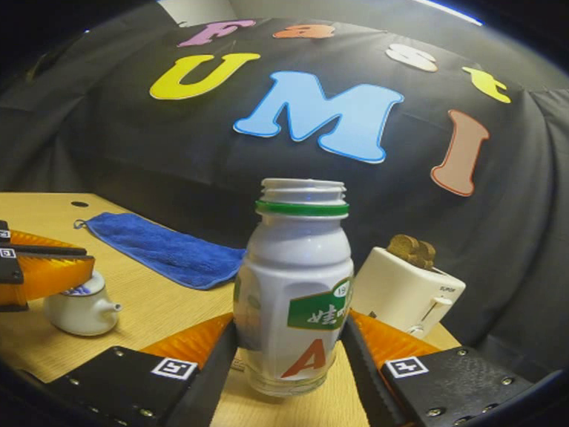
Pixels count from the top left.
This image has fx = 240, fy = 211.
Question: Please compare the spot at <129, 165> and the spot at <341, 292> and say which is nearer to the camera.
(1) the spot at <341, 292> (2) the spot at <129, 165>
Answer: 1

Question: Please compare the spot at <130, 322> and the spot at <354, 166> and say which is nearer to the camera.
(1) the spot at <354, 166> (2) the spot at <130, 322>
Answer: 2

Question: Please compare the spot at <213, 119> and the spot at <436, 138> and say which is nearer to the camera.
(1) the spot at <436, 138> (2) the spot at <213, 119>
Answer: 1

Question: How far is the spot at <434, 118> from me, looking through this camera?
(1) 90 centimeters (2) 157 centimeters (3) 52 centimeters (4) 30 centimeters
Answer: 3

